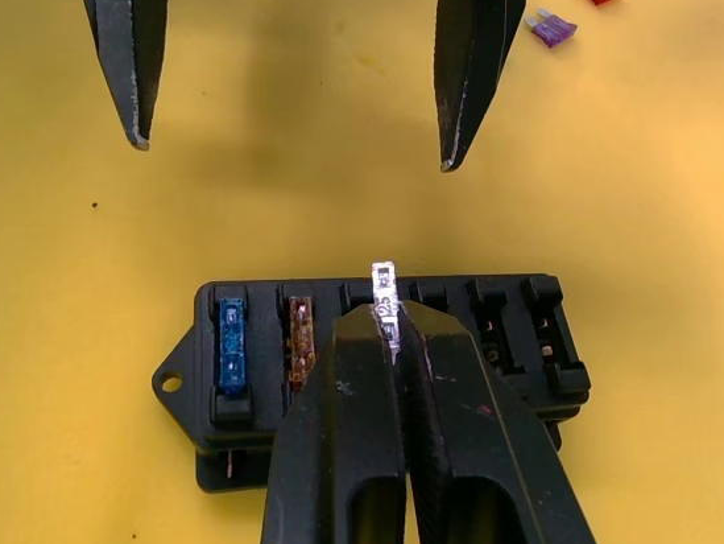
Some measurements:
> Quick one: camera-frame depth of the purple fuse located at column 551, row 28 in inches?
8.8
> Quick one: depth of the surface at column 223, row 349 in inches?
4.3
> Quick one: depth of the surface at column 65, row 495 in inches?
4.4
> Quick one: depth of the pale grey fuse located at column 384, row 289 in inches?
4.1
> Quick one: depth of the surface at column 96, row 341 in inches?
5.0
